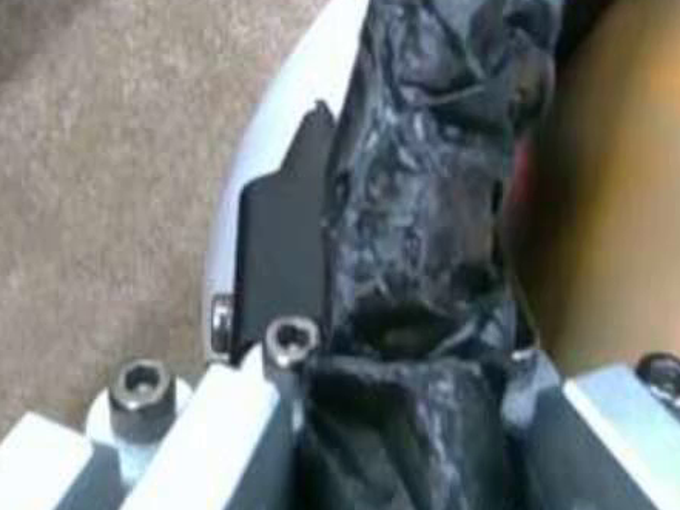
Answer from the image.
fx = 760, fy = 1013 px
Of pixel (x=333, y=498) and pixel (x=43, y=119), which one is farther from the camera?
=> Pixel (x=43, y=119) is further.
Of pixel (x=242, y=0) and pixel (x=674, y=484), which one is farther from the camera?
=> Pixel (x=242, y=0) is further.
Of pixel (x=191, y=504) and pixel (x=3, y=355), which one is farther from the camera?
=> Pixel (x=3, y=355) is further.
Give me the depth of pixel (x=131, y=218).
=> 525 mm from the camera.
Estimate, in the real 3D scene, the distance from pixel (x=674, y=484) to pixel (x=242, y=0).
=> 555 mm or so.
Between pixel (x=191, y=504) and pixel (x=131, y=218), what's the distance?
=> I'd say 471 mm.
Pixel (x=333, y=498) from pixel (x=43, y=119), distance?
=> Straight line: 490 mm.
